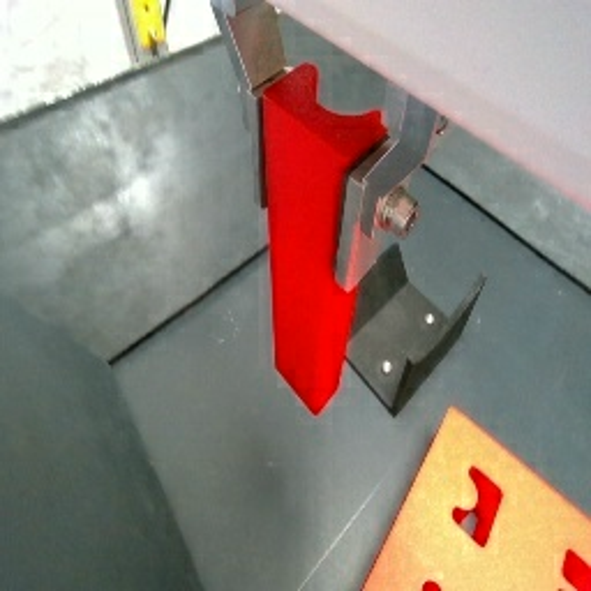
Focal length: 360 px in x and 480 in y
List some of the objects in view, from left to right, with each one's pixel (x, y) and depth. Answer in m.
1. black metal bracket: [400, 335]; 0.406 m
2. orange board with cutouts: [474, 515]; 0.313 m

